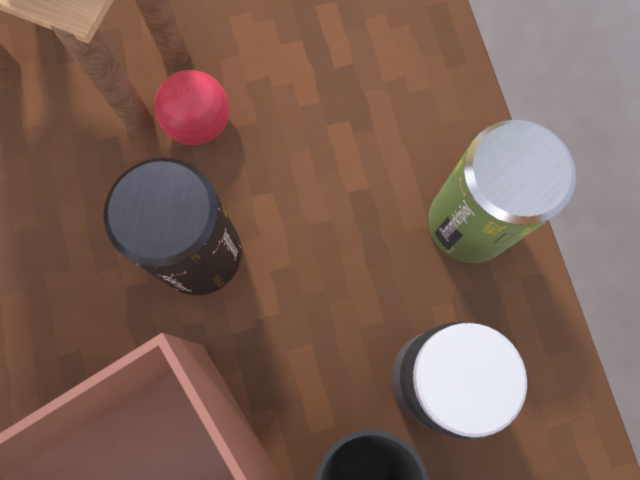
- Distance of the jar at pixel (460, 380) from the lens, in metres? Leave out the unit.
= 0.334
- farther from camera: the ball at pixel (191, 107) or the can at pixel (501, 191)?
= ball
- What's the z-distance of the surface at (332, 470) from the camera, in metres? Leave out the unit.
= 0.409
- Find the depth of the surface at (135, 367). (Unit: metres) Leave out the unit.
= 0.334
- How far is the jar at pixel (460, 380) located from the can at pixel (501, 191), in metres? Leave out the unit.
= 0.112
